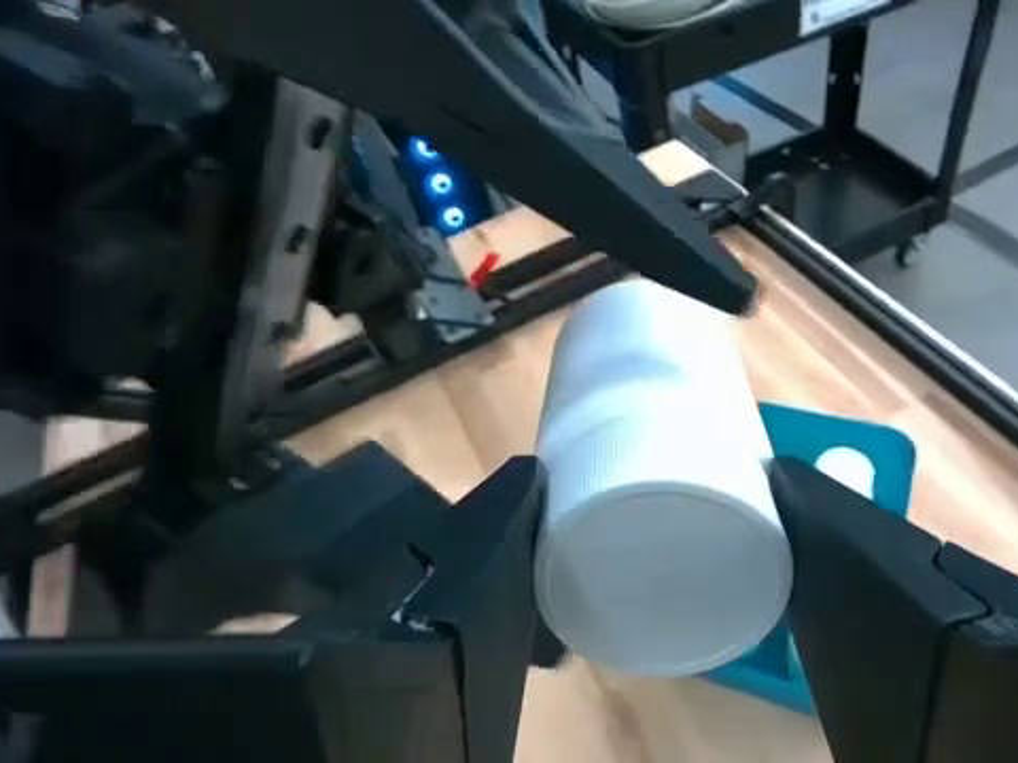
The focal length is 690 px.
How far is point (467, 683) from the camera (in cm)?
6.4
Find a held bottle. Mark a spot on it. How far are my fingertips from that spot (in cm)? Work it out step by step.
Where the fingertips would meet: at (669, 494), depth ≈ 10.9 cm
Held bottle: at (652, 484), depth ≈ 8.6 cm
Ahead = object depth - fingertip depth = 8.6 - 10.9 = -2.3 cm
Right of the fingertips ≈ -0.4 cm
Down from the fingertips ≈ -0.5 cm
Distance = √(ahead² + right² + down²) = √((-2.3)² + (-0.4)² + (-0.5)²) = 2.4 cm
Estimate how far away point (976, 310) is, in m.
1.721
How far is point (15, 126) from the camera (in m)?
0.101
